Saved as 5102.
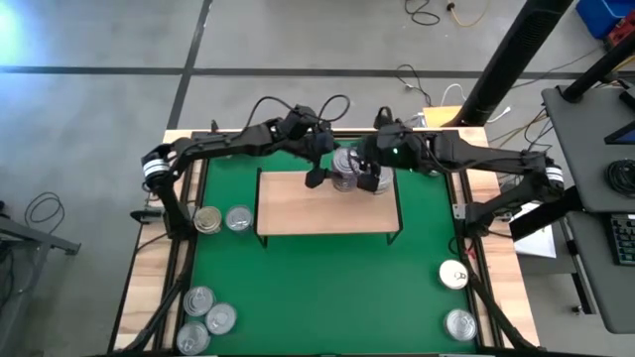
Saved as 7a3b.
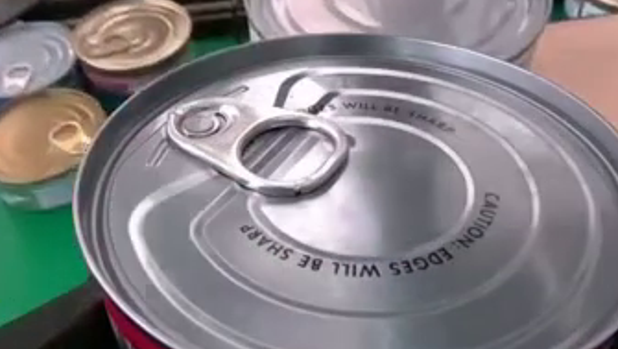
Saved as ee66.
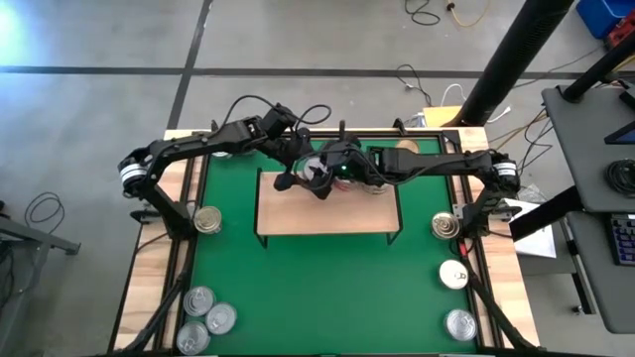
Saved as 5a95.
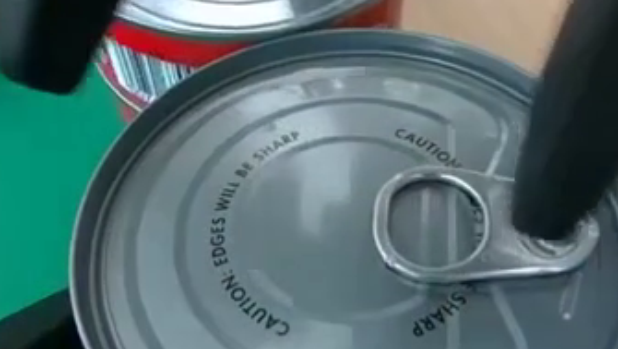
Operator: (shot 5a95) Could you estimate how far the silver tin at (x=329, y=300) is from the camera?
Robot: 7.8 centimetres.
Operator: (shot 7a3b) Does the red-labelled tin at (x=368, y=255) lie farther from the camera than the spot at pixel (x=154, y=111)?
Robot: No.
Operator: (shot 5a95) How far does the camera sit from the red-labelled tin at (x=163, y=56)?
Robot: 12.8 centimetres.
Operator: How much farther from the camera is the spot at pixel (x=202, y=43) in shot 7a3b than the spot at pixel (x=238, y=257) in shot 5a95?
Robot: 40.5 centimetres.
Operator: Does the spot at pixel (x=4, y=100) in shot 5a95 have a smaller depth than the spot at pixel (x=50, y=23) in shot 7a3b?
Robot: Yes.
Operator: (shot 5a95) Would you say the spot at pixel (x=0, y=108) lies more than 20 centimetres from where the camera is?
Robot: Yes.
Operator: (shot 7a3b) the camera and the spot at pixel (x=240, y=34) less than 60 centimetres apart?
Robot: Yes.
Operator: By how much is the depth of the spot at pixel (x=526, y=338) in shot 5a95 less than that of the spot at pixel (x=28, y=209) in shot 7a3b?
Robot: 31.2 centimetres.
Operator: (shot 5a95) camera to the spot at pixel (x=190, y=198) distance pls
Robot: 8.9 centimetres.
